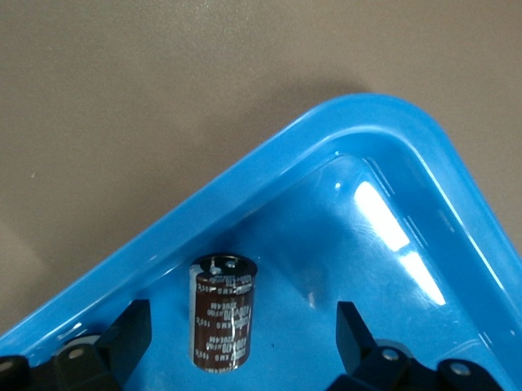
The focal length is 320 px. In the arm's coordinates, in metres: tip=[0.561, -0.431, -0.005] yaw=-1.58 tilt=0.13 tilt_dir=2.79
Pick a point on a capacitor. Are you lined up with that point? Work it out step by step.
Capacitor: at (222, 313)
Where the gripper would land: (243, 318)
Offset right in the picture ≈ -0.005 m
Offset up in the picture ≈ 0.020 m
Picture right, in the arm's axes = (cos(yaw), sin(yaw)) = (cos(-1.58), sin(-1.58)) = (-0.009, -1.000)
Picture up, in the arm's axes = (-sin(yaw), cos(yaw)) = (1.000, -0.009)
Move = offset right × picture right + offset up × picture up = -0.005 × (-0.009, -1.000) + 0.020 × (1.000, -0.009) = (0.020, 0.005) m
Target = tip + move = (0.561, -0.431) + (0.020, 0.005) = (0.581, -0.426) m
Distance to move = √(0.020² + 0.005²) = 0.021 m
Lined up (within 0.02 m)? 0.021 ≥ 0.02, so no
